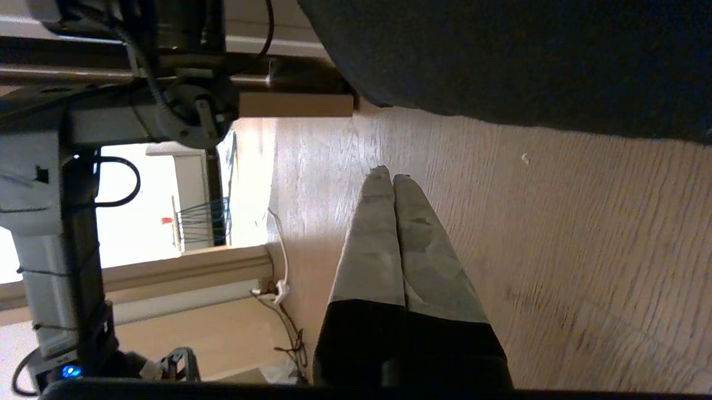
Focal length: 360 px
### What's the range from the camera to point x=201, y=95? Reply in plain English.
Its depth is about 33.7 cm.

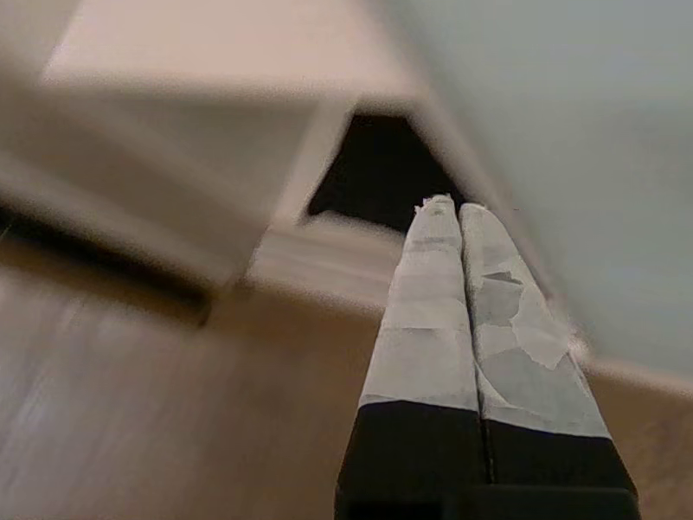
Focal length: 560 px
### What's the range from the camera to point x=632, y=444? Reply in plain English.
Its depth is about 71.9 cm.

